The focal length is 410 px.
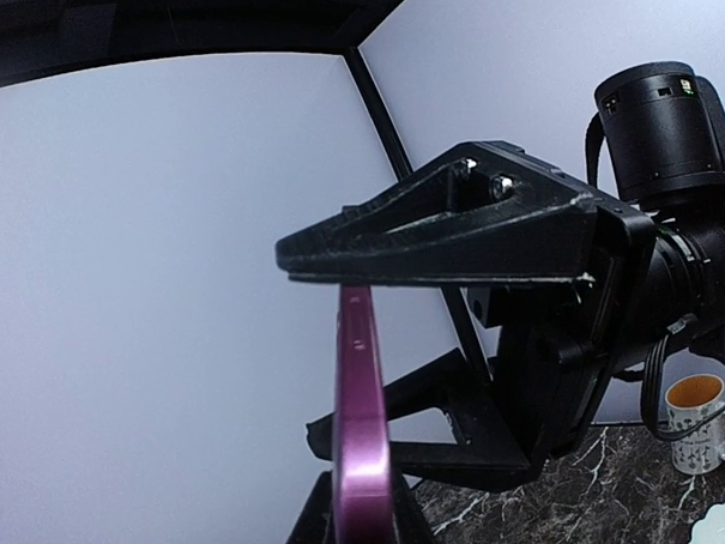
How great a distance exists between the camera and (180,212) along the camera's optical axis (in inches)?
24.27

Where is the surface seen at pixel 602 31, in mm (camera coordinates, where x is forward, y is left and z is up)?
(506, -388, 384)

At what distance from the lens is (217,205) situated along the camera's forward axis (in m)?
0.66

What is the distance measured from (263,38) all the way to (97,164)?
2317 mm

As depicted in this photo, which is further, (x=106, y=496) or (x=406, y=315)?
(x=406, y=315)

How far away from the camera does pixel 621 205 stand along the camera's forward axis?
101 millimetres

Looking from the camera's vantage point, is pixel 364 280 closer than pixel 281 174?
Yes

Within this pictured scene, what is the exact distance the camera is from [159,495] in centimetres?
49.0

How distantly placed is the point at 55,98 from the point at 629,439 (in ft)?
3.69

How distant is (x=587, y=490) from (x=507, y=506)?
129 millimetres

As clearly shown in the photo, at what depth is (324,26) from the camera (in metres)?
2.68

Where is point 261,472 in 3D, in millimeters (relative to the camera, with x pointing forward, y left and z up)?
(589, 159, -320)

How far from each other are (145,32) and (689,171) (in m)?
2.67

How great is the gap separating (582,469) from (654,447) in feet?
0.41

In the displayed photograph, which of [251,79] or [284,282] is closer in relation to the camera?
[284,282]

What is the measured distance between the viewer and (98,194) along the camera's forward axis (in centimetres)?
54.0

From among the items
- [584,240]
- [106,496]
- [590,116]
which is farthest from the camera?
[590,116]

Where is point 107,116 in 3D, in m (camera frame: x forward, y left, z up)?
(0.567, 0.430, 0.262)

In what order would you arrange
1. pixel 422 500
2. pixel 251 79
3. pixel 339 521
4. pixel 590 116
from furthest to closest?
pixel 251 79, pixel 422 500, pixel 590 116, pixel 339 521

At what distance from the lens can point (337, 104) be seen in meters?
0.87

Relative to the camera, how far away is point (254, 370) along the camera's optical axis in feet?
2.07

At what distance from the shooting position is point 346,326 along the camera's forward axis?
97 millimetres

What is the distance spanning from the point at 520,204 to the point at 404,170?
0.84m
